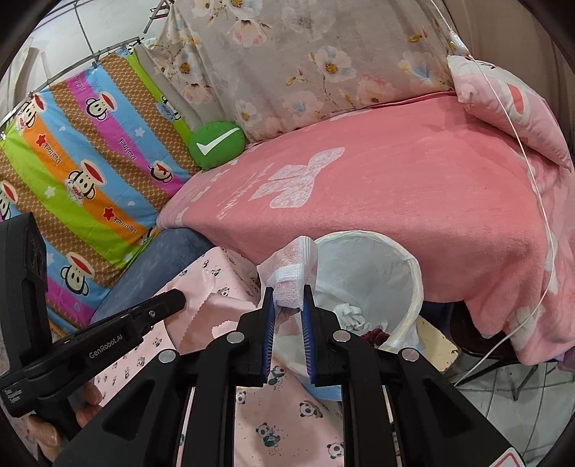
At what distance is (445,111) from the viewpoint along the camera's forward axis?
1.483ft

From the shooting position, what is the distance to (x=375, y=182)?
15.61 inches

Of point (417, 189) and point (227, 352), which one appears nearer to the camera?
point (227, 352)

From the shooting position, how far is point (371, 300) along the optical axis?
0.454 meters

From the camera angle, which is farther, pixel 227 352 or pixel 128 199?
pixel 128 199

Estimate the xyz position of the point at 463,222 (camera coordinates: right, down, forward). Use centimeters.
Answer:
(24.6, -2.8, 24.4)

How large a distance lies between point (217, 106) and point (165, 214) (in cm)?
69.7

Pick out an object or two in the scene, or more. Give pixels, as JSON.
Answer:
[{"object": "thin white cable", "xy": [536, 187]}]

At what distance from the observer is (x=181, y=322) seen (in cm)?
15.0

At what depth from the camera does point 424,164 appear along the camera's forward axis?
14.07 inches

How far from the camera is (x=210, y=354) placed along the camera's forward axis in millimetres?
66

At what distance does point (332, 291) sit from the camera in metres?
0.436

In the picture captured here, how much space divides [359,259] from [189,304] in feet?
1.026

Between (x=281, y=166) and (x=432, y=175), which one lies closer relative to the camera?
(x=432, y=175)

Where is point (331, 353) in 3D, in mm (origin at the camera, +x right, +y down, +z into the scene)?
(15, 40, 73)

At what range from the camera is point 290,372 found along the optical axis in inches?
10.29

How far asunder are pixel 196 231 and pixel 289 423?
78.0cm

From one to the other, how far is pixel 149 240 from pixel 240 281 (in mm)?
887
